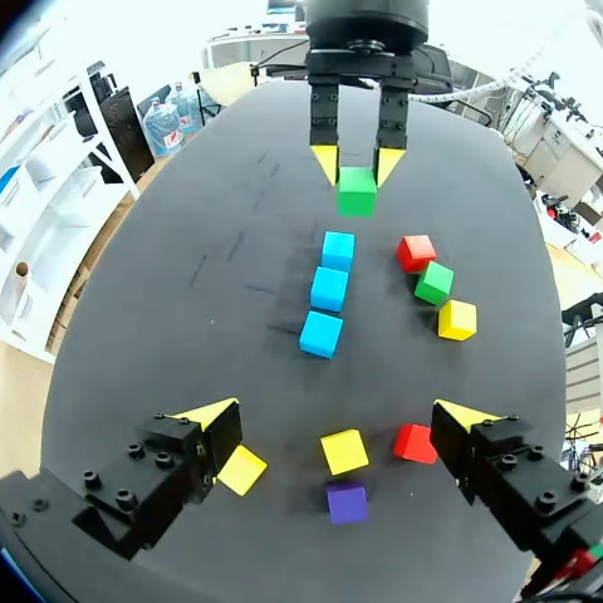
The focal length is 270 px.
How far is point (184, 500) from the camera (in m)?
0.052
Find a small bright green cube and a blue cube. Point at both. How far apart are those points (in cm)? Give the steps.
Small bright green cube: pixel (432, 289), depth ≈ 25.5 cm
Blue cube: pixel (320, 329), depth ≈ 22.5 cm
Gap in the image plane ≈ 11.7 cm
Depth gap = 25.5 - 22.5 = 3.0 cm
Distance = √(gap in the image plane² + depth gap²) = √(11.7² + 3.0²) = 12.1 cm
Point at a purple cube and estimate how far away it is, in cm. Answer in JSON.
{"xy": [346, 496], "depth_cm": 16.9}
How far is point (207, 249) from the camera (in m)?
0.282
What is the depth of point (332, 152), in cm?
17.8
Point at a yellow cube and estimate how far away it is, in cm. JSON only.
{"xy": [343, 449], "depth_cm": 18.6}
